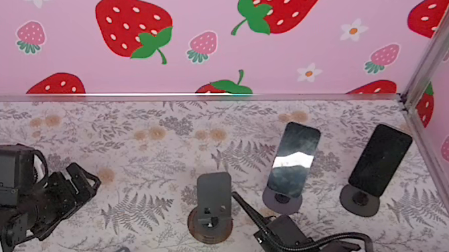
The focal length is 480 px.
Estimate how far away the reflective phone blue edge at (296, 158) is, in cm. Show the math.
Real size ≈ 14.4 cm
Edges: (286, 193), (305, 124)
Size in pixels = √((305 - 286)² + (193 - 124)²) = 72 px
Distance from the camera = focal length · real size / size in pixels = 480 · 14.4 / 72 = 96.0 cm
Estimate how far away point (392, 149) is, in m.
0.940
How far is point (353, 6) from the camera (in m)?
1.080
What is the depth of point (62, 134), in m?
1.166
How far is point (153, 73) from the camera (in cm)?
121.2
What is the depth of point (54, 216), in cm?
75.1
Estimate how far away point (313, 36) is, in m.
1.133
